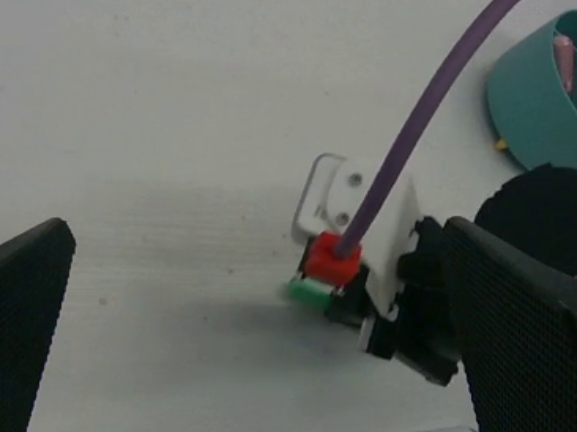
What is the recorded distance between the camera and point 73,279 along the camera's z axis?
361 millimetres

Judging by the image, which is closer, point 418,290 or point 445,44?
point 418,290

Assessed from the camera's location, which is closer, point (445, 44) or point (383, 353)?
point (383, 353)

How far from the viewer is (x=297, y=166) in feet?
1.517

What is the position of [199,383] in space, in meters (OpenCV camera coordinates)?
(-0.054, 0.101, 0.380)

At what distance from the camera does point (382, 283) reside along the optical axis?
0.981 ft

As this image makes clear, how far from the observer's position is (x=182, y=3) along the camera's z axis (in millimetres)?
455

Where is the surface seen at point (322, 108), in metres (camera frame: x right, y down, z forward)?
(0.027, -0.087, 0.492)

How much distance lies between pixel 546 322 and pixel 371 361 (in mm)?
357

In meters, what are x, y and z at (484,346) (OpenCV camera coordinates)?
(0.038, 0.025, 0.121)

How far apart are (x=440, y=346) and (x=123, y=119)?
9.59 inches

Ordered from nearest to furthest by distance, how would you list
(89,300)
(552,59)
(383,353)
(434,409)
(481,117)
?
(383,353)
(89,300)
(434,409)
(552,59)
(481,117)

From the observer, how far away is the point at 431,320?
31.7 centimetres

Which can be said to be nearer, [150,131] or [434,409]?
[150,131]

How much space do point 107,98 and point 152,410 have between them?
0.199 meters

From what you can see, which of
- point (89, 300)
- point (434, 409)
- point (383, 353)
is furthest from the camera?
point (434, 409)

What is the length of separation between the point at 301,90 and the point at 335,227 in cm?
24.0

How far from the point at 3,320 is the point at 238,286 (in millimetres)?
299

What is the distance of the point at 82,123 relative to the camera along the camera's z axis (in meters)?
0.391

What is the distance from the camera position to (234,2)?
479 mm

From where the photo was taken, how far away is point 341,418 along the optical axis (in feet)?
1.373

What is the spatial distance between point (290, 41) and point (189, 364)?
268mm

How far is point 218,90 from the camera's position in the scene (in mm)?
448
